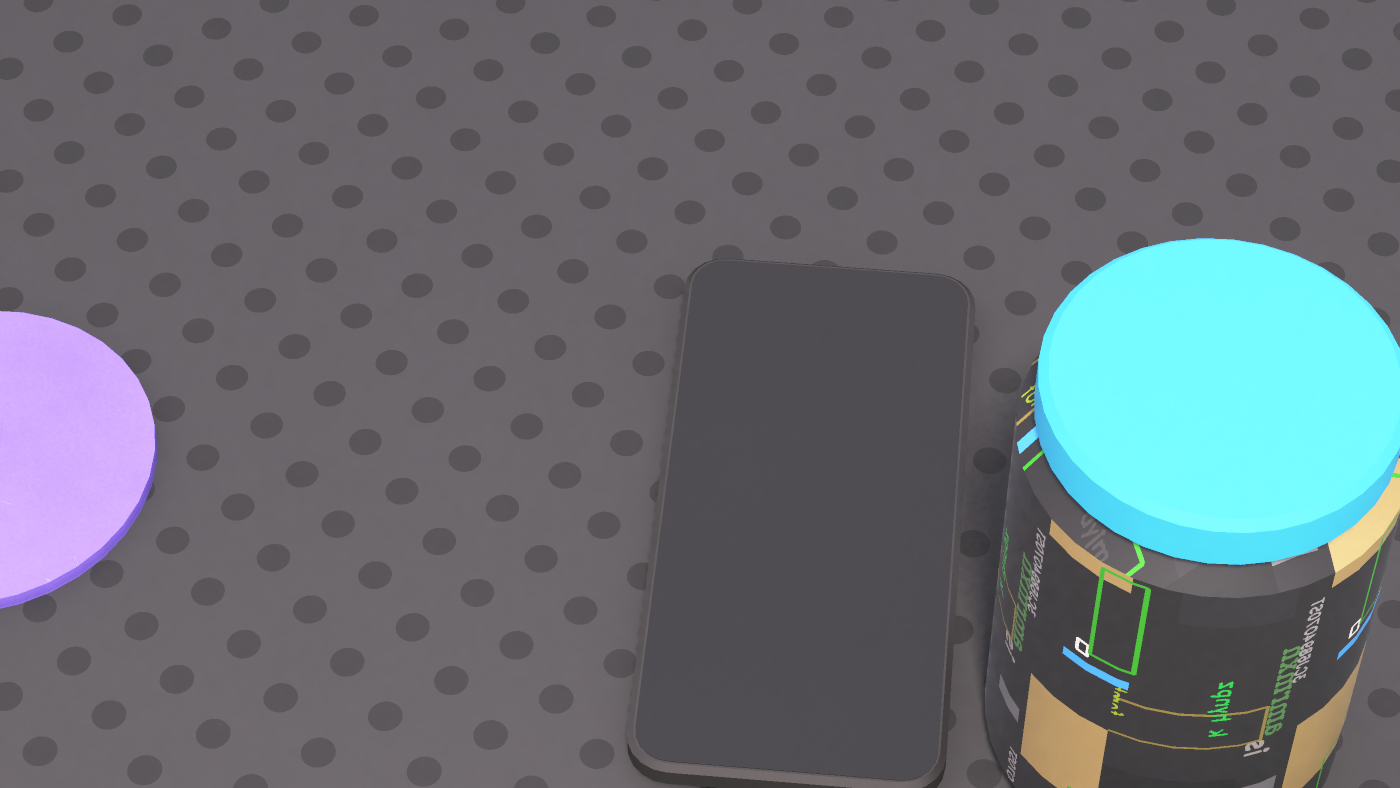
Guess how far the point at <1392, 322> is from the lens. (in mm) No need to be exact.
883 mm.

Find the distance between the jar at <1194, 524> and the camera. (in mm) No need to be exact.
685 mm.

Checking: how far is the jar at <1194, 524> from the point at <1183, 734> in mm? No need to be exact.
71 mm.

How far does the camera sit from the point at <1313, 256> in mm? No need to be exact.
896 mm.

Is the point at <1183, 734> out past 1000 mm from the camera? Return a boolean.
False

From the camera's point of view, is the point at <1325, 271> or the point at <409, 56> farther away?
The point at <409, 56>.

